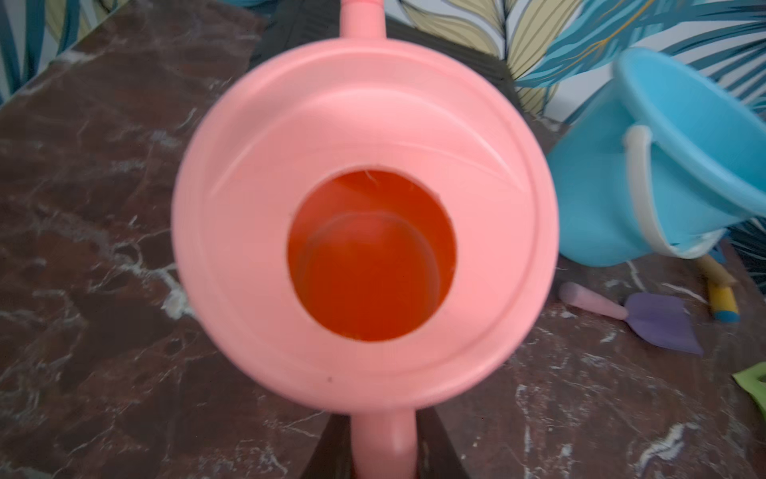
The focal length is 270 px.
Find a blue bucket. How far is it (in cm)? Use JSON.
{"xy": [658, 168], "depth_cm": 24.8}
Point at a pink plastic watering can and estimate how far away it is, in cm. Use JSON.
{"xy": [435, 175], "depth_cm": 7.0}
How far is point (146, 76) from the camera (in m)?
0.331
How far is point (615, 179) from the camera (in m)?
0.284
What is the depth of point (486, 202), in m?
0.069
